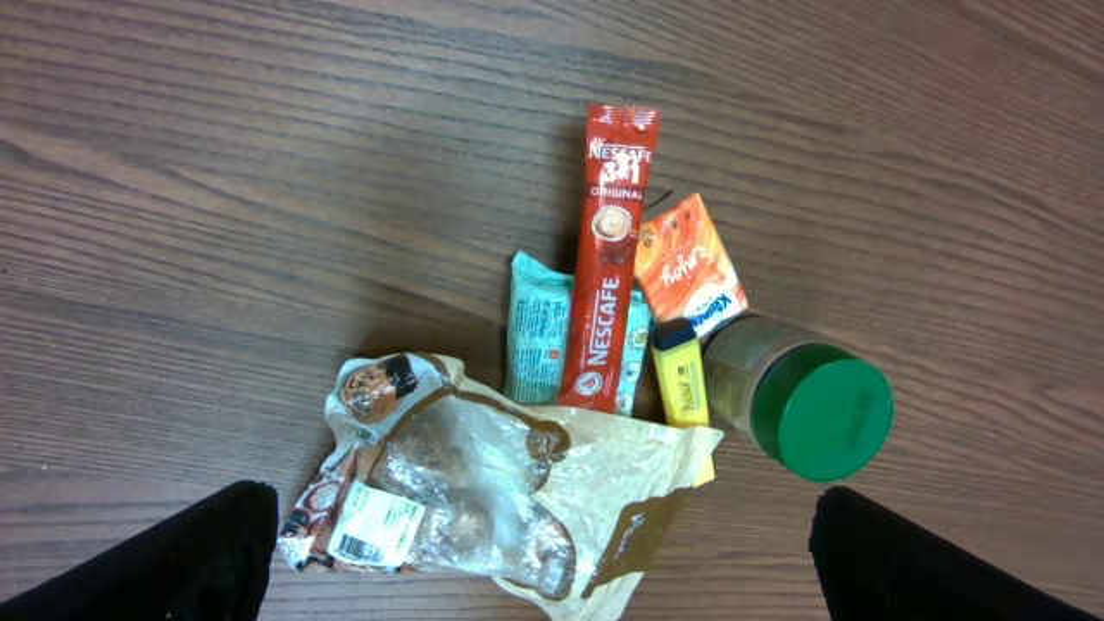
Using the camera axes x right, y down, z forward, what are the x, y, z coordinates of the green-lidded jar in mm? -> (120, 41, 262)
